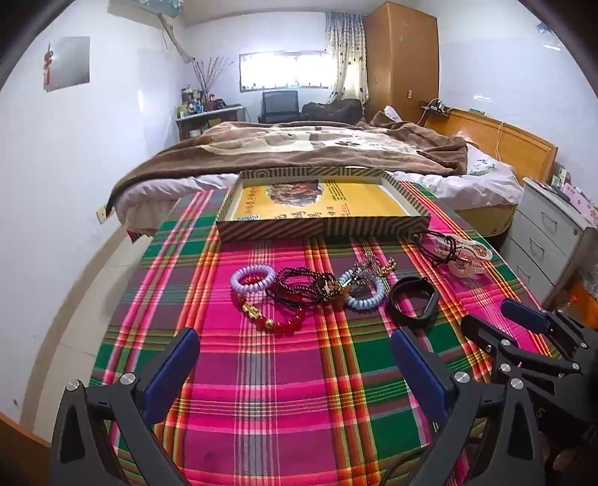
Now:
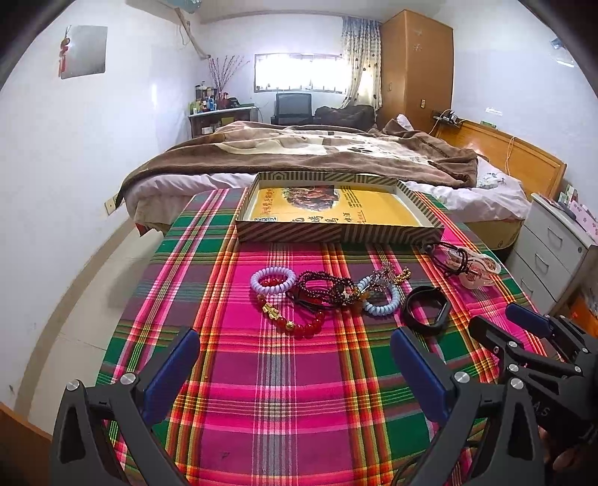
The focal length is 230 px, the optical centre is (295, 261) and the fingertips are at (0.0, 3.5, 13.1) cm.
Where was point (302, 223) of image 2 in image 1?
[284, 219]
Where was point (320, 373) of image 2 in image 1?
[301, 371]
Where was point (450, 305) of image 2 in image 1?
[439, 295]
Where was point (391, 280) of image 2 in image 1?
[374, 273]
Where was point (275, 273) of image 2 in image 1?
[255, 271]
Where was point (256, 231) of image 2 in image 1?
[238, 230]
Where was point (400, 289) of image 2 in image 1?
[385, 281]
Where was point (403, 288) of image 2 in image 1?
[389, 280]
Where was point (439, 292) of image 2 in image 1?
[426, 282]
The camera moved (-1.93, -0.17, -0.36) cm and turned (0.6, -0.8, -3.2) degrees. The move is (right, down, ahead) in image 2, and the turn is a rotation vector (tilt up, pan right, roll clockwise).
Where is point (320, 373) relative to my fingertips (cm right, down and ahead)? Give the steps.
Match in image 1: (301, 371)
Lens distortion: too large to triangulate
Estimated depth ≈ 17.9 cm
Right of the camera ≈ 2.1 cm
Down from the camera ≈ 9.6 cm
From the fingertips = (right, down, depth) − fingertips = (2.1, 9.6, 17.9) − (0.0, 3.5, 13.1) = (2.1, 6.1, 4.8) cm
Would closing now pinch that exact spot? no
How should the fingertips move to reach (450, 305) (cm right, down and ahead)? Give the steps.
Match in image 1: (439, 295)
Lens distortion: too large to triangulate
Estimated depth ≈ 21.8 cm
Right of the camera ≈ 17.8 cm
Down from the camera ≈ 5.1 cm
From the fingertips = (right, down, depth) − fingertips = (17.8, 5.1, 21.8) − (0.0, 3.5, 13.1) = (17.8, 1.6, 8.7) cm
Would closing now pinch that exact spot? no
